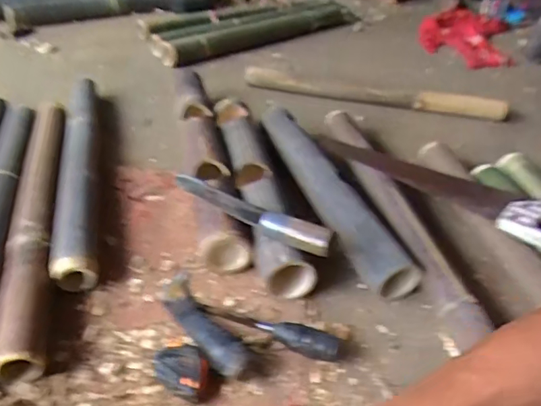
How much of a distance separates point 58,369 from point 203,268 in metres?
0.239

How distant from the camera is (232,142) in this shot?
942 millimetres

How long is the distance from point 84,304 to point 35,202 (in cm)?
19.5

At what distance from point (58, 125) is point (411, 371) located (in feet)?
2.546

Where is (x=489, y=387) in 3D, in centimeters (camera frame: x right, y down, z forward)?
(13.6, 11.5, 31.1)

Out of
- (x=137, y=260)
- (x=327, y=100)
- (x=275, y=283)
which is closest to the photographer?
(x=275, y=283)

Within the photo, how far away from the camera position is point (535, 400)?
314 millimetres

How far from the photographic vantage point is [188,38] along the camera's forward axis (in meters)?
1.430

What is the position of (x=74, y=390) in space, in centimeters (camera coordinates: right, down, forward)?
(-23.8, 22.7, 60.6)

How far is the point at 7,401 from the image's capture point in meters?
0.580

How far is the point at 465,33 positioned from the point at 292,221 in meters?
1.012

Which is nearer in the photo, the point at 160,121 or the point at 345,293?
the point at 345,293

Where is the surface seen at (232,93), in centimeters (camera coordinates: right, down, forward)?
(-9.7, -28.1, 129.2)

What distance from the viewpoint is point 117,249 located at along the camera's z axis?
2.575ft

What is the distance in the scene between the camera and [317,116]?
1.203 metres

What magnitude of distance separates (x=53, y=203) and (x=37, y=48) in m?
0.778

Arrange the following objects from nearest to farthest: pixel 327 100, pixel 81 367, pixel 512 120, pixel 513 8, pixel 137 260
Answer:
pixel 81 367 < pixel 137 260 < pixel 512 120 < pixel 327 100 < pixel 513 8

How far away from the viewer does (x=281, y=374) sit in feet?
2.087

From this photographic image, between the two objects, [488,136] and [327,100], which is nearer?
[488,136]

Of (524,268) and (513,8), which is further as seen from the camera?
(513,8)

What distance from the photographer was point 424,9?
173.0 centimetres

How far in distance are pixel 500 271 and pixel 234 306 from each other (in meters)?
0.402

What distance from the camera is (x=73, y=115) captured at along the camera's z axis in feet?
3.359
